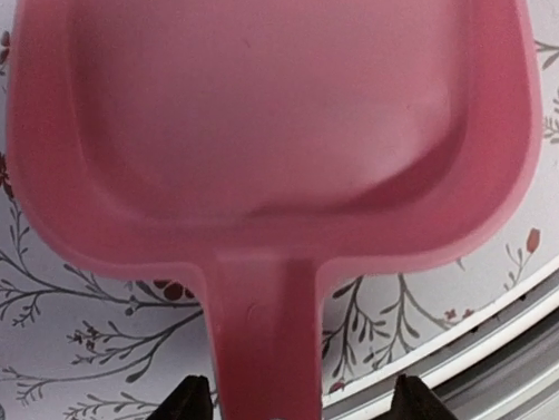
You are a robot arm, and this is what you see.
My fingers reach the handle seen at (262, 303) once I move 1.0 centimeters to the left, 2.7 centimeters up and 0.7 centimeters forward.
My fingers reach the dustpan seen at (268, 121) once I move 1.0 centimeters to the left, 6.2 centimeters up and 4.3 centimeters forward.
